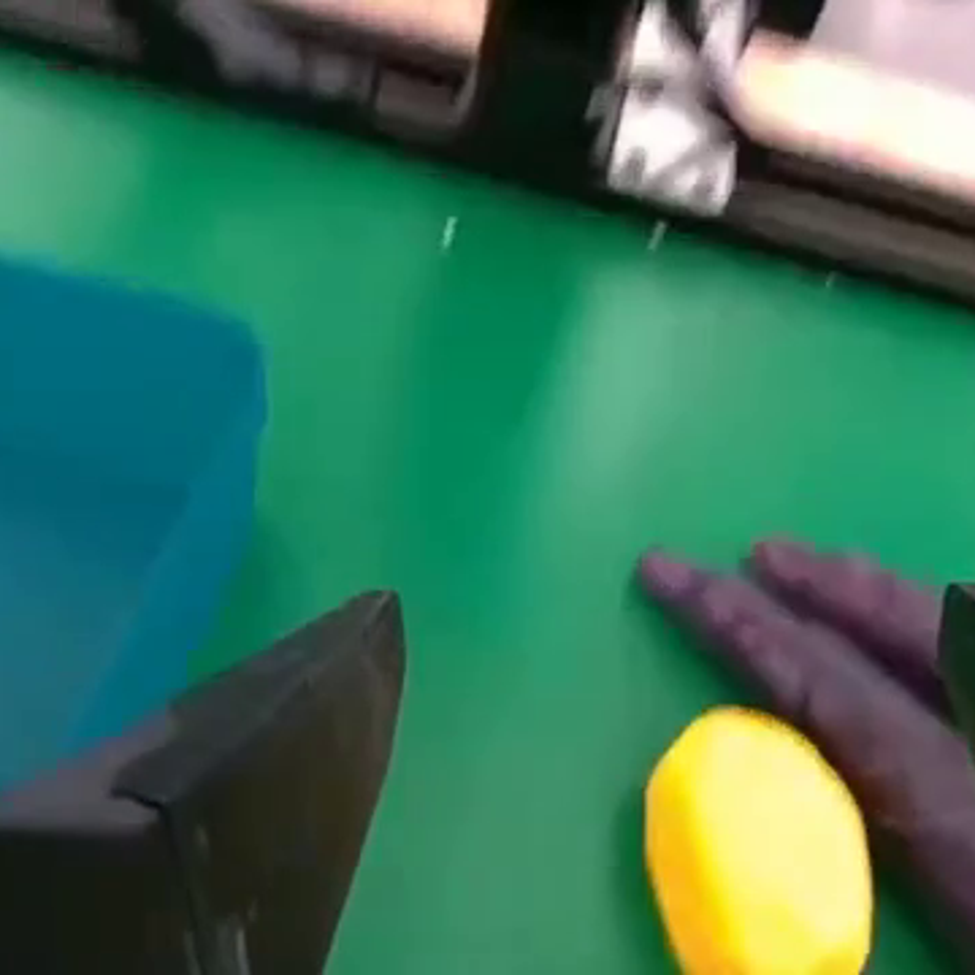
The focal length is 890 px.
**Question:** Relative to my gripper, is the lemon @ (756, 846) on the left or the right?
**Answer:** For the lemon @ (756, 846), it's right.

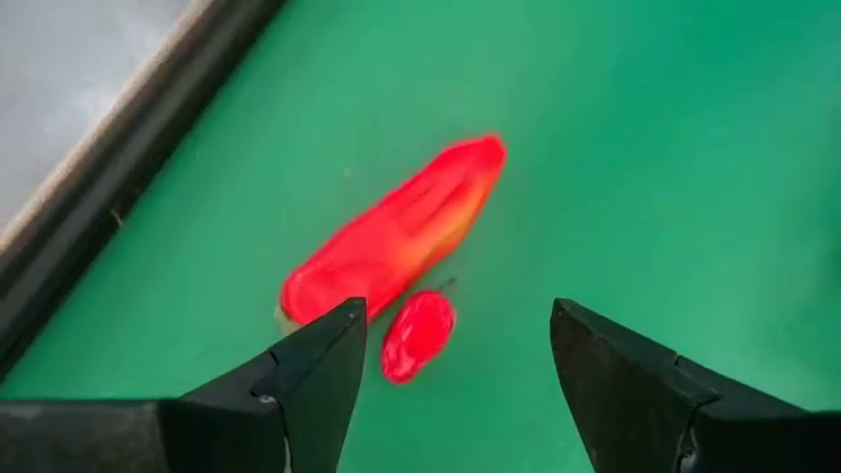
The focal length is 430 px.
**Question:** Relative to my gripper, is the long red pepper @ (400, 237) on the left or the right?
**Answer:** For the long red pepper @ (400, 237), it's left.

